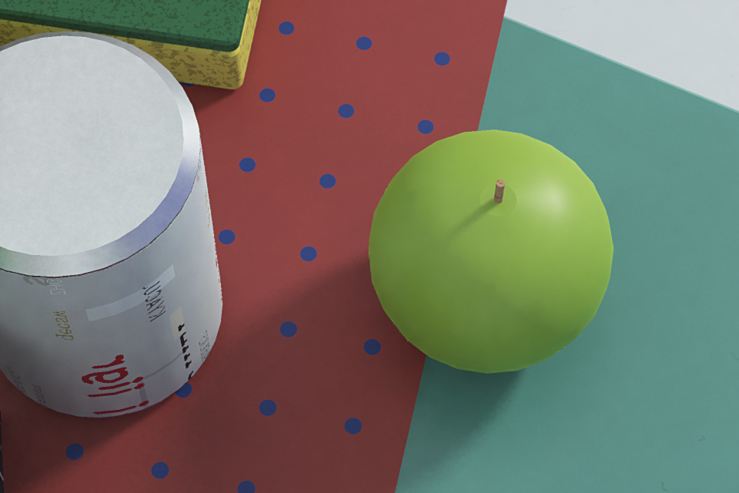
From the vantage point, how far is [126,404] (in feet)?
1.912

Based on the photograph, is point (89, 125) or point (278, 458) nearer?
point (89, 125)

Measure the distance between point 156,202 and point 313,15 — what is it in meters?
0.173

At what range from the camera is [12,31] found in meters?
0.631

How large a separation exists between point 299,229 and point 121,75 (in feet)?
0.391

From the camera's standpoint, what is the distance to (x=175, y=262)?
524 millimetres

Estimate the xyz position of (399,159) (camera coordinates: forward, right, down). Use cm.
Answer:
(63.4, 1.0, -2.8)

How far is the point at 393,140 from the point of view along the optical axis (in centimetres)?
63.7

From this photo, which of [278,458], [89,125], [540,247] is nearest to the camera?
[89,125]

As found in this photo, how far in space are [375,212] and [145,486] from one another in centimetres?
10.8

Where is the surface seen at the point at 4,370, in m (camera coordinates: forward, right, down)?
(0.588, -0.111, 0.038)

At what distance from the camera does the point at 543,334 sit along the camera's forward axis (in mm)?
559

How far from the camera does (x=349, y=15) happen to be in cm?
65.8

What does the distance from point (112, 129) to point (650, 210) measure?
0.646 feet

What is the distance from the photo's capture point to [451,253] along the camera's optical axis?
1.803 ft

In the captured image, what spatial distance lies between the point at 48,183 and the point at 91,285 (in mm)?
29

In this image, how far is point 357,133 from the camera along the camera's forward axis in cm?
63.8

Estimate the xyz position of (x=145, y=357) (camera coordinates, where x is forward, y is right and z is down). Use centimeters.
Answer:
(55.8, -6.4, 3.2)

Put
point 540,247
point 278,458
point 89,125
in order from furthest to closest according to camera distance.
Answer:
1. point 278,458
2. point 540,247
3. point 89,125

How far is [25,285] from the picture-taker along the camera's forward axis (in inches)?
19.85

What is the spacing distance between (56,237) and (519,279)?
133mm

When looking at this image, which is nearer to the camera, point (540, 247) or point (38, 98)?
point (38, 98)
